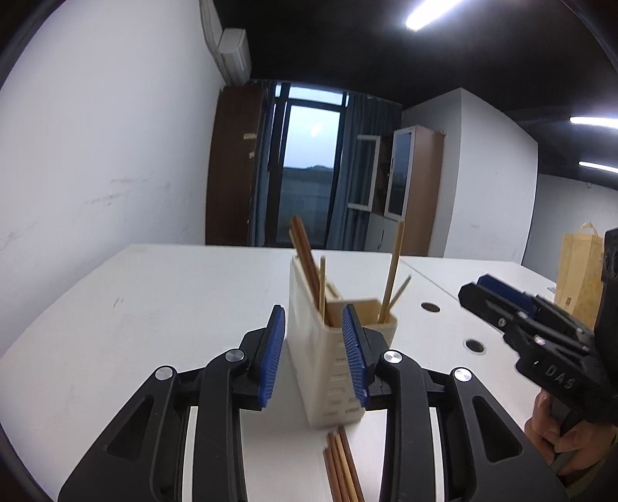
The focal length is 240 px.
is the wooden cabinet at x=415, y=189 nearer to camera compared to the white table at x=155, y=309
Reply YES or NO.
NO

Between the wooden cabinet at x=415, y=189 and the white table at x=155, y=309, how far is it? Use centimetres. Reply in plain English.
Straight-line distance, the white table at x=155, y=309 to the wooden cabinet at x=415, y=189: 219.7 cm.

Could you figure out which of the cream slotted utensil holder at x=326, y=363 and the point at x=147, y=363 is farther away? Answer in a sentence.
Looking at the cream slotted utensil holder at x=326, y=363 and the point at x=147, y=363, the one further back is the point at x=147, y=363.

